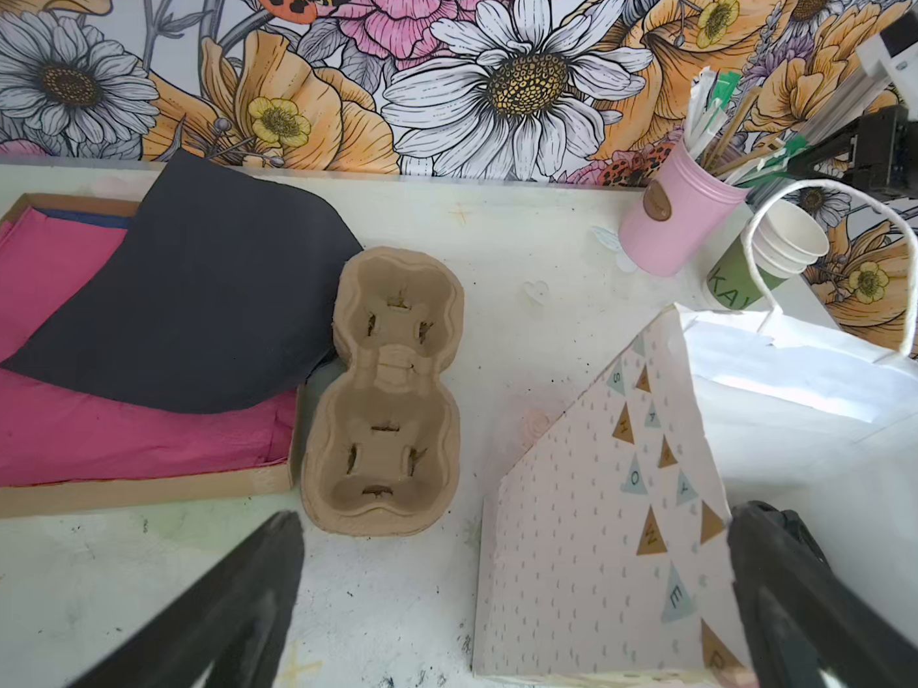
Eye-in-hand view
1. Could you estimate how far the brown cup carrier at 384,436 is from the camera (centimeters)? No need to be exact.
That's 35 centimeters.
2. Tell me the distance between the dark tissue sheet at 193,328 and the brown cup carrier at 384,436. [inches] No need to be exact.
That's roughly 6 inches.
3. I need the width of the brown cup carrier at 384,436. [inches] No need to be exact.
Somewhere near 4 inches.
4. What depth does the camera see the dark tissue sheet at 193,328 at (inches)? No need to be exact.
Estimated at 13 inches.
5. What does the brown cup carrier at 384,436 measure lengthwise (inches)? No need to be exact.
8 inches, roughly.
